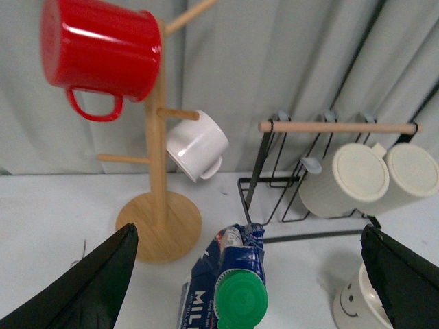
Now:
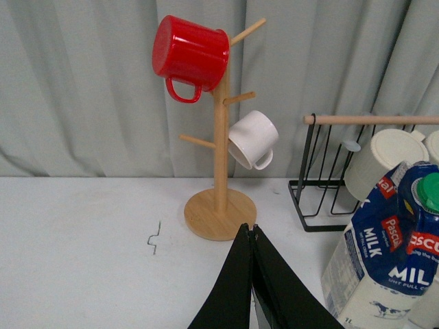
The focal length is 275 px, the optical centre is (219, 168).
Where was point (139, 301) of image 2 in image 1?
out of view
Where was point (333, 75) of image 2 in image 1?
[295, 67]
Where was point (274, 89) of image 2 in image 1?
[225, 82]
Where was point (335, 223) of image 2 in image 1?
[285, 233]
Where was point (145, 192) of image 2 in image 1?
[66, 197]
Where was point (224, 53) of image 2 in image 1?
[154, 50]
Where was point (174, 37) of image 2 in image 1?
[67, 27]
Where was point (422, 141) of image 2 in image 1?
[383, 158]
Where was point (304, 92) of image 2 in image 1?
[261, 85]
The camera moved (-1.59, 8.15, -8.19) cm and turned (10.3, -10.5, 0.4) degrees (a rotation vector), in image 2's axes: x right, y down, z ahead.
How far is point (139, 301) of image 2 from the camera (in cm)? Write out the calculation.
Match in image 1: out of view, so can't triangulate
Estimated depth ≈ 35.0 cm
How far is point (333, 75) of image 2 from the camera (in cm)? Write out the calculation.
Match in image 1: (295, 67)
Lens distortion: small
Corrected for the turn = (295, 67) rotated by (-10.3, 10.5, -0.4) degrees = (347, 115)
Disparity in y = 115 - 75 = 40 px
Pixels from centre = 115 - 168 = -53 px
Depth = (focal length × move down - pixels from centre × move ahead) / disparity = (275 × 8.15 - (-53) × (-8.19)) / 40 = (2241.25 - 434.07) / 40 = 1807.18 / 40 = 45.2 cm
